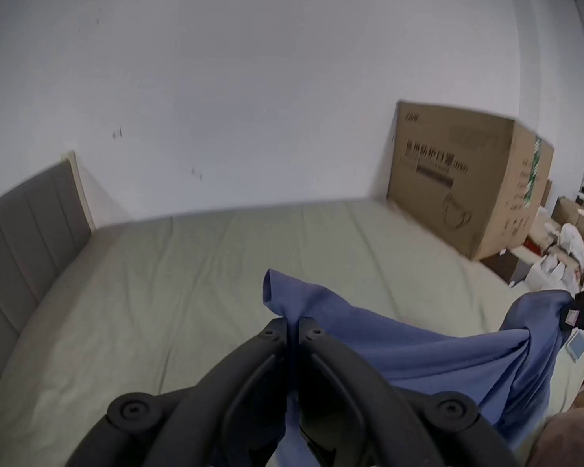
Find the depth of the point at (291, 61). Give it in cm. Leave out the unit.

71.5

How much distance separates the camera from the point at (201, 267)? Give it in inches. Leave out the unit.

23.9

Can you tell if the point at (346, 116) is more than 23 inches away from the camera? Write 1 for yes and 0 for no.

1

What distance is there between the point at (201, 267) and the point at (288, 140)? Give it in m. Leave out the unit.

0.609

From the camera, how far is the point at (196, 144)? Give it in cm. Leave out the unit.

80.0

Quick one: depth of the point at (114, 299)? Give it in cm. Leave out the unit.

46.6

